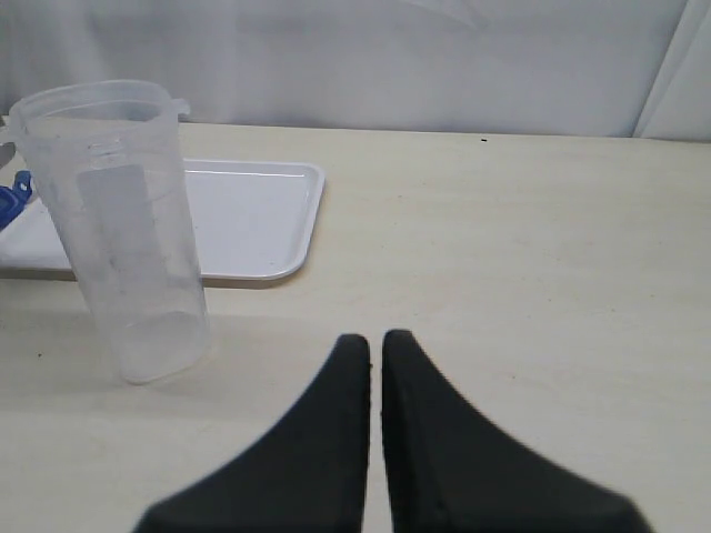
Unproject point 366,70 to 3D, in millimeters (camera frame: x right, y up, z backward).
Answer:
(15, 212, -670)

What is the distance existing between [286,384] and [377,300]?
0.105 metres

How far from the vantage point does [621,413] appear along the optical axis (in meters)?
0.342

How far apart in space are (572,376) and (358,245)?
20.4cm

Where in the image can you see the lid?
(11, 200)

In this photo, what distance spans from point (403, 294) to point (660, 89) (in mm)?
452

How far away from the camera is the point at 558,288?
44.2 cm

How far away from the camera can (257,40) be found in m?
0.656

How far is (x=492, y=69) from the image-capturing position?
65.9 centimetres

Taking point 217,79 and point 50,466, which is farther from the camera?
point 217,79

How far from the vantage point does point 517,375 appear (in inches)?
14.37

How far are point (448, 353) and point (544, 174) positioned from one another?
31.2 cm

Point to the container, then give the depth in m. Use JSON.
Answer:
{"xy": [127, 233], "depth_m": 0.290}

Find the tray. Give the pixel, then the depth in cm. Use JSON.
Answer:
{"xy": [256, 210], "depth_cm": 52.7}

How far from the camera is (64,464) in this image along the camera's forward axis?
30.5 centimetres

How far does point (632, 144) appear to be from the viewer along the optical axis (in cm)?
67.9

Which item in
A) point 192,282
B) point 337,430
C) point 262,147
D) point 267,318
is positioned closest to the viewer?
point 337,430

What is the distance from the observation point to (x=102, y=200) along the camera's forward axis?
277 mm

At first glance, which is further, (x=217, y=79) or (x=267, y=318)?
(x=217, y=79)

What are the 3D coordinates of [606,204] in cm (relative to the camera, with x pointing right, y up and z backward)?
(25.4, 4.0, -55.6)
